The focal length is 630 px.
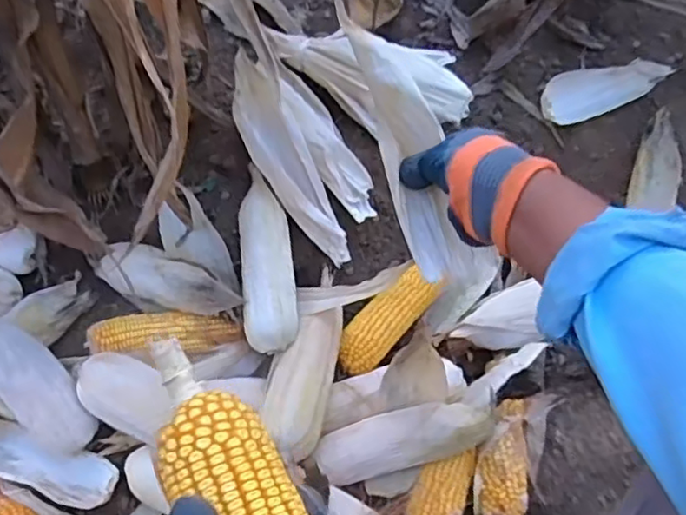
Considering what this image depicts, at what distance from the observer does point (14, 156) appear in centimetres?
55.4

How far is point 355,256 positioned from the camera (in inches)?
30.57

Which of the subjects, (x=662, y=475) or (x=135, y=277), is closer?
(x=662, y=475)

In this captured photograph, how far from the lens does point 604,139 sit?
0.884 meters

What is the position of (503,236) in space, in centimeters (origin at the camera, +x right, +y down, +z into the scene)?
(10.1, -1.3, 41.8)

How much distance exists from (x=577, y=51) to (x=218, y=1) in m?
0.494

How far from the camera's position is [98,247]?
57.5 centimetres

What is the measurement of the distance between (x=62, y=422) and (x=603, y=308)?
0.512 meters

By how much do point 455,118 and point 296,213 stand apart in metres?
0.216

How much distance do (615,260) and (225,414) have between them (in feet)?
0.710

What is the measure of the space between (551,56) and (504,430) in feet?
1.681

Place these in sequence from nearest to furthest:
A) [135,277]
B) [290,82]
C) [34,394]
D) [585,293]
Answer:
[585,293] < [34,394] < [135,277] < [290,82]

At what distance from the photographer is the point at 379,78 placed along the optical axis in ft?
1.652

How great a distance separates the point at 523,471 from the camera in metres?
0.681

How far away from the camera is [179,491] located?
11.87 inches

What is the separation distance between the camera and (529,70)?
891 millimetres

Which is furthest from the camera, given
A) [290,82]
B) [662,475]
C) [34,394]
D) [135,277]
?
[290,82]

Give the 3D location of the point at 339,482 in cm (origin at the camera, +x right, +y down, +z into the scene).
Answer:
(-0.6, 23.6, 66.0)

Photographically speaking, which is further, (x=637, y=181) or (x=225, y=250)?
(x=637, y=181)

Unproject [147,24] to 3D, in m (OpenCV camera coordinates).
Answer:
(-0.267, -0.318, 0.828)

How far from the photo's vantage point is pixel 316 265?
2.482 ft

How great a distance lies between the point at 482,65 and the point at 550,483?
1.801 feet
